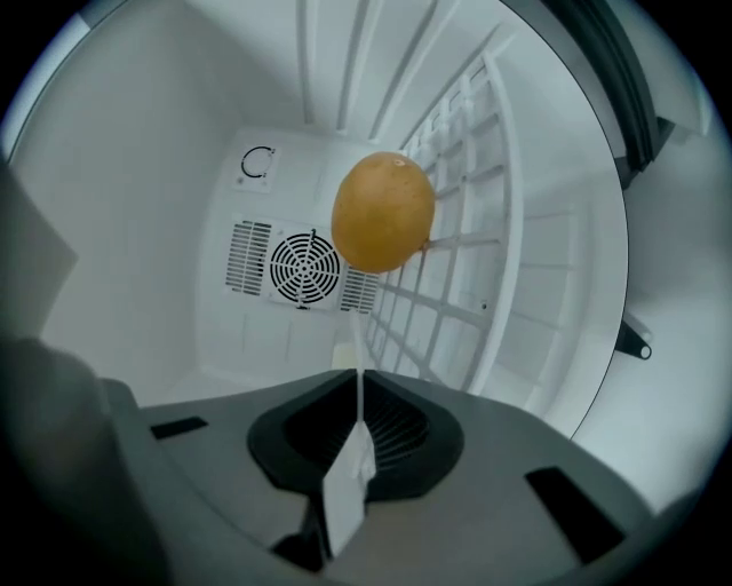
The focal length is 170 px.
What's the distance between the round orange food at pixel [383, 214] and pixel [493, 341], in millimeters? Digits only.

72

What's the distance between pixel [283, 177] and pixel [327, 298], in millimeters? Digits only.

157

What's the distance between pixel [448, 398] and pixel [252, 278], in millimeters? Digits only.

220

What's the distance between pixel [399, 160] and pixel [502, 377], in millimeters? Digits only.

256

